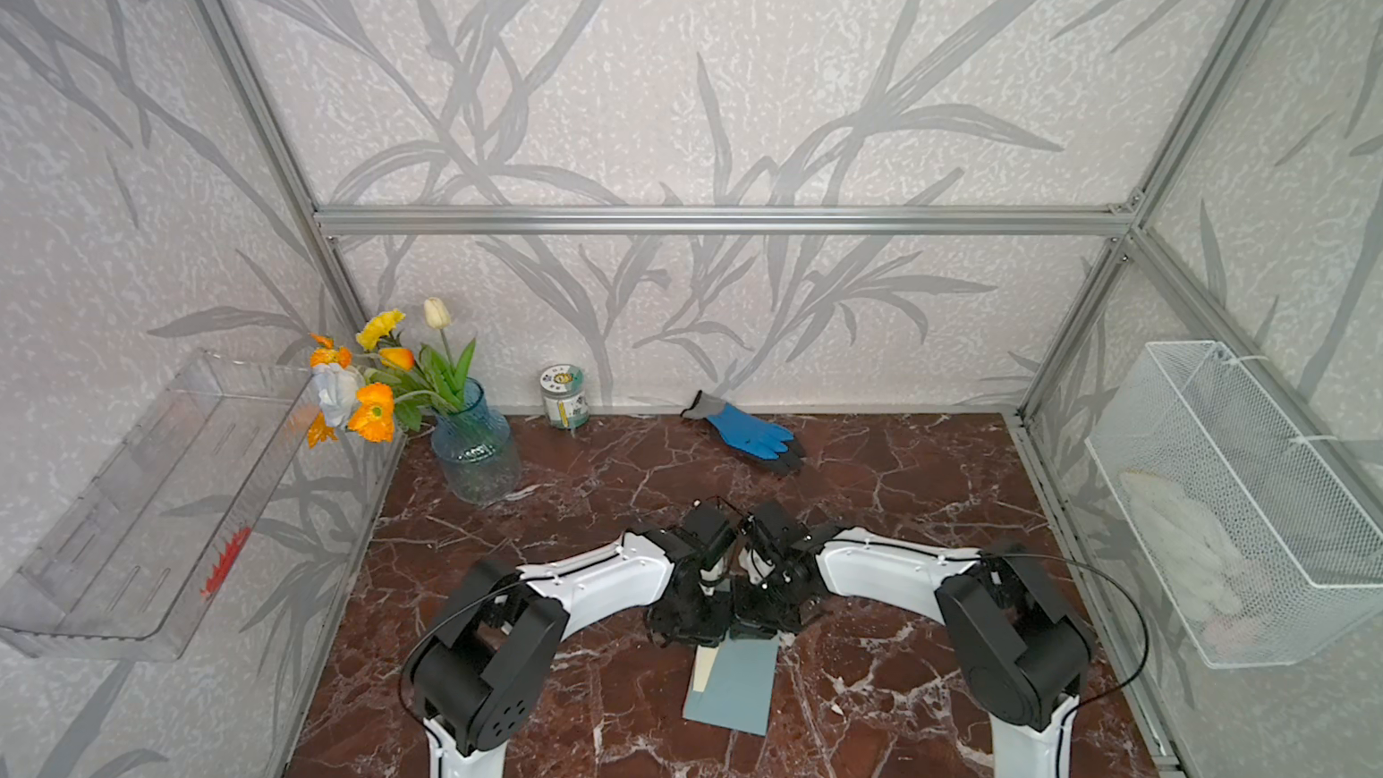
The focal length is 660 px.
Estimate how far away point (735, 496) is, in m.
1.112
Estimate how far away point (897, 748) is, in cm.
85.1
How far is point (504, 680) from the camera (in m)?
0.495
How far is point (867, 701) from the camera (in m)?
0.889
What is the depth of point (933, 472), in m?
1.157
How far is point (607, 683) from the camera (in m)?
0.906
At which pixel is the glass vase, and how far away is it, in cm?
(473, 445), 101.8 cm
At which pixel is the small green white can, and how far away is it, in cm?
(565, 401), 115.8 cm
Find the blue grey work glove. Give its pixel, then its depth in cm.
(740, 429), 117.6 cm
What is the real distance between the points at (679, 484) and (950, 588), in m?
0.640
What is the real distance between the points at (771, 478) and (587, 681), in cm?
45.8
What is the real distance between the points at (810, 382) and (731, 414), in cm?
16.2
